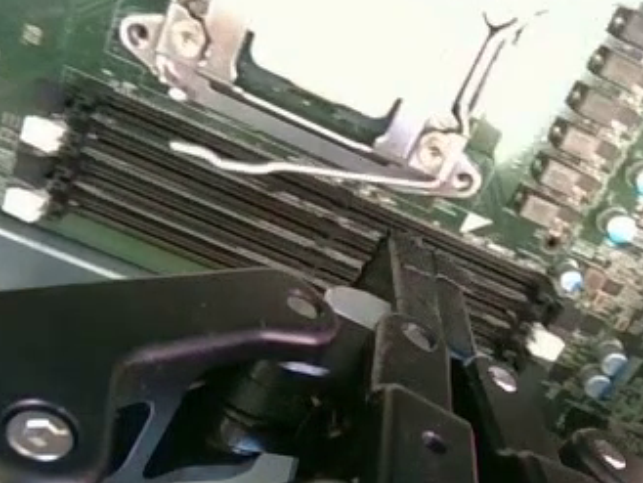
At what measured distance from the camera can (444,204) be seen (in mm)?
221

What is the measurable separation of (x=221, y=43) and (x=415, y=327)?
0.11 metres

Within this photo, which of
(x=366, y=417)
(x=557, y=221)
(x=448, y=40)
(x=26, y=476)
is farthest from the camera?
(x=557, y=221)

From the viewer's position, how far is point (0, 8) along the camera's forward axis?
0.21 meters

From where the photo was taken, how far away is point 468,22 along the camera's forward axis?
19.6cm

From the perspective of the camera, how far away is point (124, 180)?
0.22 meters

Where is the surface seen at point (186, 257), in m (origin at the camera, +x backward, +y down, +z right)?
(-0.228, 0.005, -0.039)

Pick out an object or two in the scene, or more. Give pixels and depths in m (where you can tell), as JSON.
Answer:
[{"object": "cpu cover", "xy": [411, 126], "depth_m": 0.206}, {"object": "thin wire lever", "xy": [266, 167]}]

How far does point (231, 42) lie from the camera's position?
0.656ft

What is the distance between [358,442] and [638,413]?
0.18 meters

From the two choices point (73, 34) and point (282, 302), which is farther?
point (73, 34)

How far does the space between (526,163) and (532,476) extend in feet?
0.44

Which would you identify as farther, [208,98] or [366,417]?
[208,98]

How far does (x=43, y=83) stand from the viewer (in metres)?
0.20

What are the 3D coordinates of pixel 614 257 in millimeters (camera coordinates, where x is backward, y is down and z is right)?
(-224, 5, 86)

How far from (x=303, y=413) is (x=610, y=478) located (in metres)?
0.04

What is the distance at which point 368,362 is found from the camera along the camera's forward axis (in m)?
0.11

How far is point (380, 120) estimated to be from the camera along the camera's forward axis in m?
0.21
